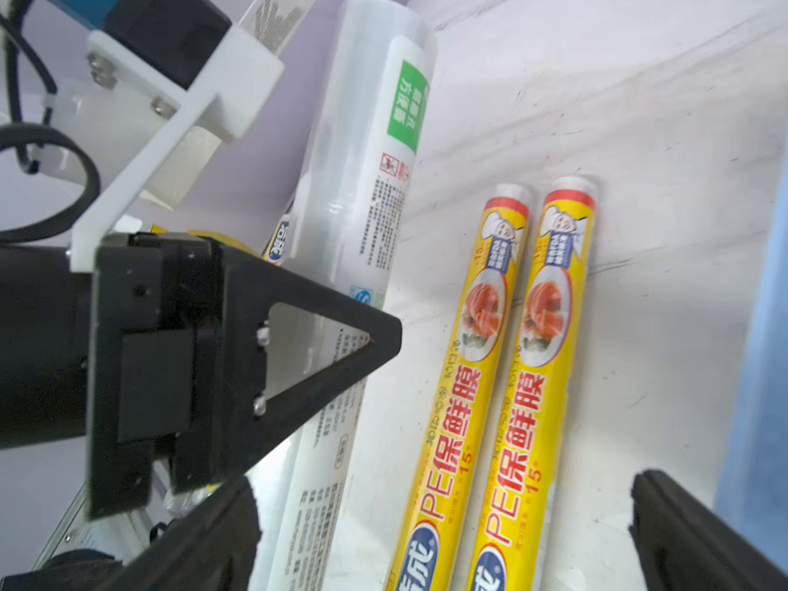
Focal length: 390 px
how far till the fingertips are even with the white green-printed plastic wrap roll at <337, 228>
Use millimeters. 106 millimeters.
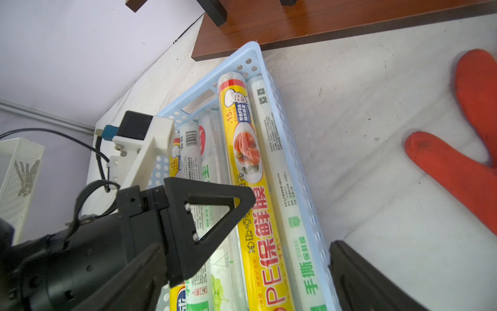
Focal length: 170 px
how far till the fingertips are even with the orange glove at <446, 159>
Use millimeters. 74 millimeters.
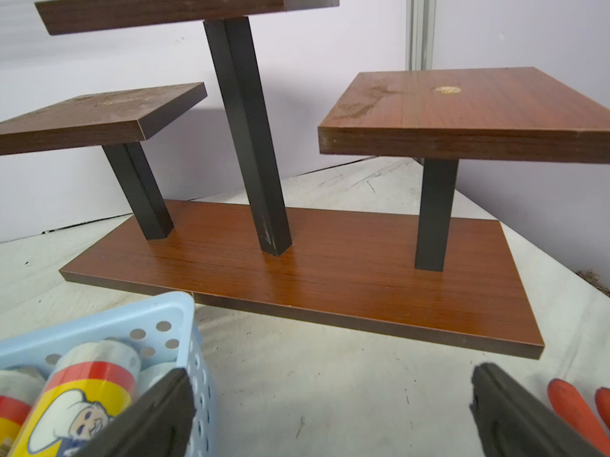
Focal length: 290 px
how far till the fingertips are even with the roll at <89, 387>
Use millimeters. 29 millimeters.
